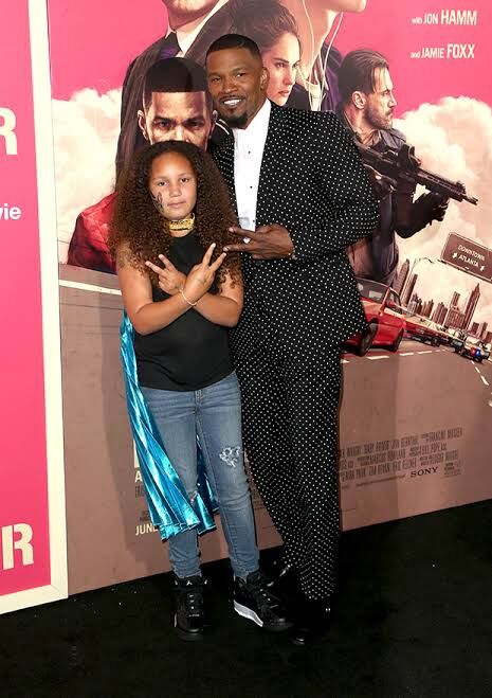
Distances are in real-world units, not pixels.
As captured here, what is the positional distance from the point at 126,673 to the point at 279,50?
1.95 meters

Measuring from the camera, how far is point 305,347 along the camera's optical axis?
2.17 meters

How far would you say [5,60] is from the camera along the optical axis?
2168 mm

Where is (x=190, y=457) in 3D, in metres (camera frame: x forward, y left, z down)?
(2.24, 0.16, 0.31)

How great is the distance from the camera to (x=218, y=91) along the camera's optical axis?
2.06 meters

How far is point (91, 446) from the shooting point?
8.23 ft

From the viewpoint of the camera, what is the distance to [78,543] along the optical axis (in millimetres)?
2545

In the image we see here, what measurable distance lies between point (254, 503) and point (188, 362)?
86 cm

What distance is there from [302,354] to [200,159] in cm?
60

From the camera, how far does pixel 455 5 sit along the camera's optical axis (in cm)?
281

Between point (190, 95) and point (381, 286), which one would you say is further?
point (381, 286)

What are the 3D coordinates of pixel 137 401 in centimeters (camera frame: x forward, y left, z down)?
(222, 31, 15)

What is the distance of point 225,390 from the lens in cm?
223

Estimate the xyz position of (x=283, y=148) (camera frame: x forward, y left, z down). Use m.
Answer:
(2.11, -0.10, -0.54)

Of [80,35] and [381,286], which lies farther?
[381,286]

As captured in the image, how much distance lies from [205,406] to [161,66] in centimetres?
105

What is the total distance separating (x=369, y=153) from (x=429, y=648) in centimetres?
163

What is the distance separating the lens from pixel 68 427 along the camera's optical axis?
246 cm

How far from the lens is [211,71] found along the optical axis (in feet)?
6.77

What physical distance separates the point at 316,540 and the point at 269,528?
0.60m
